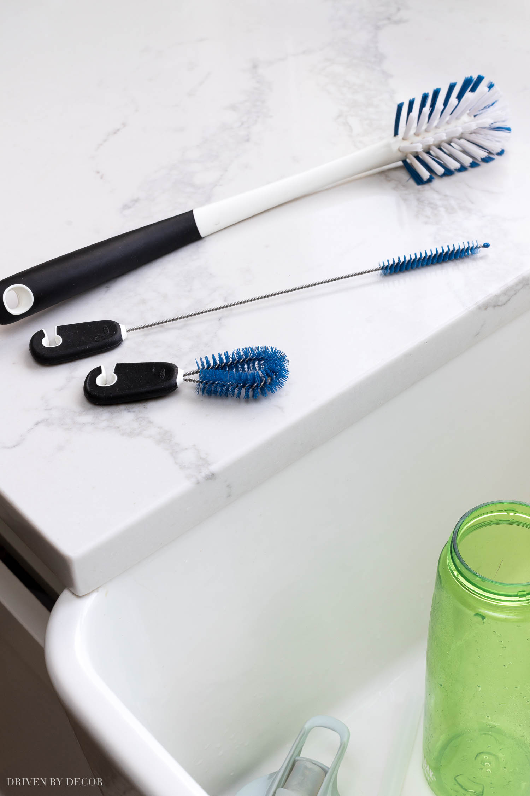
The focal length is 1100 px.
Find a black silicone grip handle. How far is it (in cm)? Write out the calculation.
Pixel: (132, 383)
Edges: (83, 391), (178, 374)
Apparent size = √((178 - 83)² + (391 - 374)²) = 97 px
Physical size ≈ 4.4 cm
Distance = focal length · physical size / apparent size = 1100 · 4.4 / 97 = 49.9 cm
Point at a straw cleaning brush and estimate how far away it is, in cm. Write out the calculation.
Pixel: (115, 333)
Edges: (33, 352), (487, 243)
Apparent size = √((487 - 33)² + (352 - 243)²) = 467 px
Physical size ≈ 22.4 cm
Distance = focal length · physical size / apparent size = 1100 · 22.4 / 467 = 52.8 cm
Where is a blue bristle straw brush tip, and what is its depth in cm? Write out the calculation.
Pixel: (431, 257)
Edges: (380, 269), (489, 243)
Apparent size = √((489 - 380)² + (269 - 243)²) = 112 px
Physical size ≈ 5.8 cm
Distance = focal length · physical size / apparent size = 1100 · 5.8 / 112 = 57.0 cm
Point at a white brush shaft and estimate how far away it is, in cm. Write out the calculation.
Pixel: (295, 186)
Edges: (196, 223), (400, 142)
Apparent size = √((400 - 196)² + (223 - 142)²) = 219 px
Physical size ≈ 12.3 cm
Distance = focal length · physical size / apparent size = 1100 · 12.3 / 219 = 61.8 cm
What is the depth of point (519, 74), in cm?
70.5
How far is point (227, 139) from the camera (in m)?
0.676
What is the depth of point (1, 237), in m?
0.602
